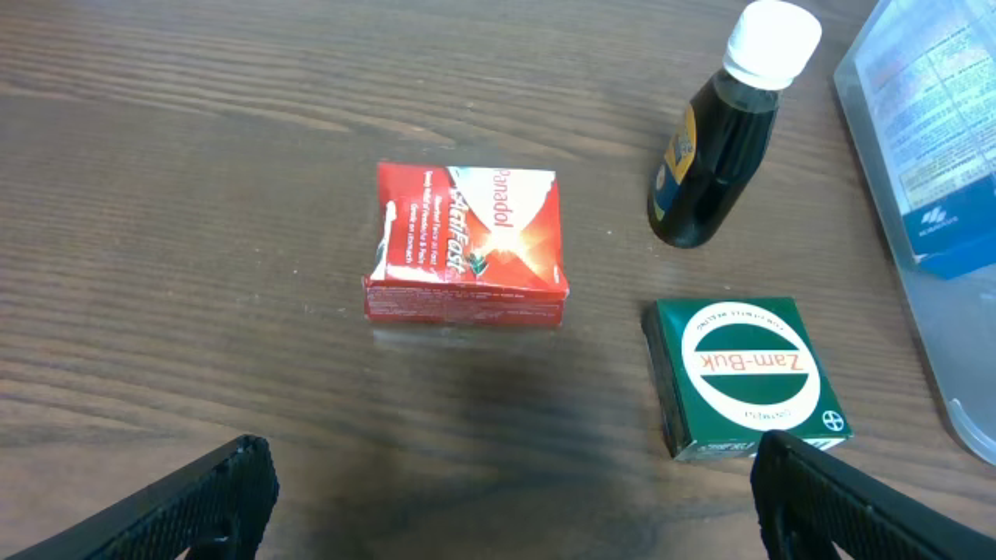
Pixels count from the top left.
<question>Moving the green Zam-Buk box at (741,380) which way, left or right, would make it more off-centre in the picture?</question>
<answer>Right</answer>
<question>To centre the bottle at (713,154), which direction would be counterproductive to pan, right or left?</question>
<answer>Left</answer>
